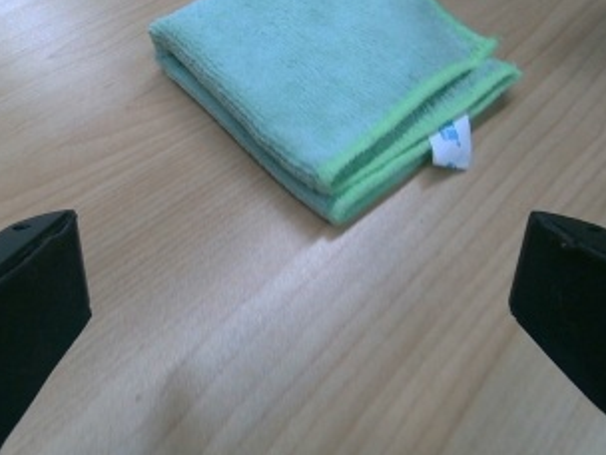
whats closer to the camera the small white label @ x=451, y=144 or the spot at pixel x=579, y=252 The spot at pixel x=579, y=252.
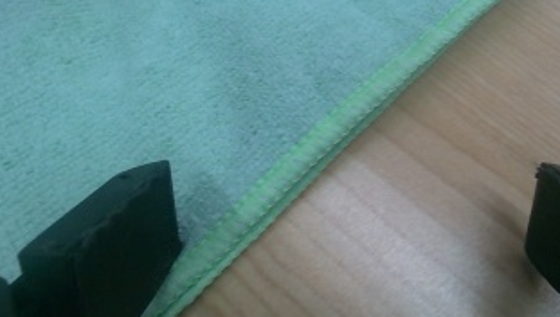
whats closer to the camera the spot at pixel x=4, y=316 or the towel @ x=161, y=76 The spot at pixel x=4, y=316.
